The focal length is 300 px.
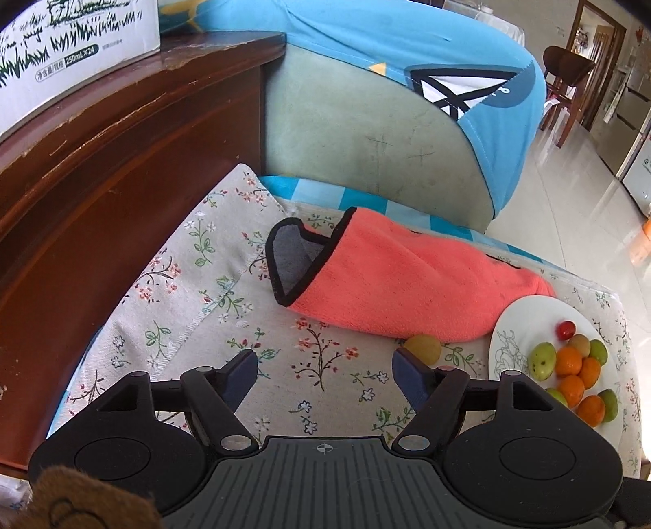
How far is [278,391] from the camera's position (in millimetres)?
203

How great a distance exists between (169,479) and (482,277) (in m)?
0.29

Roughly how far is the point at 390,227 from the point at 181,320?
208 mm

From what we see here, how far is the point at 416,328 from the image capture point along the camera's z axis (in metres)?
0.23

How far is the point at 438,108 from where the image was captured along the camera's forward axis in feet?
0.85

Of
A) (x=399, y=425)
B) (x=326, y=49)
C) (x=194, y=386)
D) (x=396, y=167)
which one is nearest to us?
(x=194, y=386)

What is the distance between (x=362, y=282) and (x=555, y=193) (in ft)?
4.83

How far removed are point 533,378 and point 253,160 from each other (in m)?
0.38

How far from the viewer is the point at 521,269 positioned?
291 mm

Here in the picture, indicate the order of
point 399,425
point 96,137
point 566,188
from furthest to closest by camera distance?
point 566,188 → point 399,425 → point 96,137

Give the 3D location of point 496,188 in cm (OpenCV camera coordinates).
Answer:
(19.8, -10.9, 30.2)

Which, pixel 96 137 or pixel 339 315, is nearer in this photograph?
pixel 96 137

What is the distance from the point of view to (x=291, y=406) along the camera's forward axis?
197mm

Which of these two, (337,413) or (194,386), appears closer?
(194,386)

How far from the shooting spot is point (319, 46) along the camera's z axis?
0.25m

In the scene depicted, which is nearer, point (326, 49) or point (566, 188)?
point (326, 49)

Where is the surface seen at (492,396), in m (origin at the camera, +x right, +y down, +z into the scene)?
(0.052, 0.036, 0.080)

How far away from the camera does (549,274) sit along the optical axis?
313 mm

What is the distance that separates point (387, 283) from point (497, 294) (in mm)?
116

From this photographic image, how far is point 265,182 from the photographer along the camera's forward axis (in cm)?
34.1

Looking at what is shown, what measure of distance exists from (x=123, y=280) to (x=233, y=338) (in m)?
0.10

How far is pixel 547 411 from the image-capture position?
0.197 ft

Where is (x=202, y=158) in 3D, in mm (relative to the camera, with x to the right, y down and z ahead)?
(-115, -114, 248)
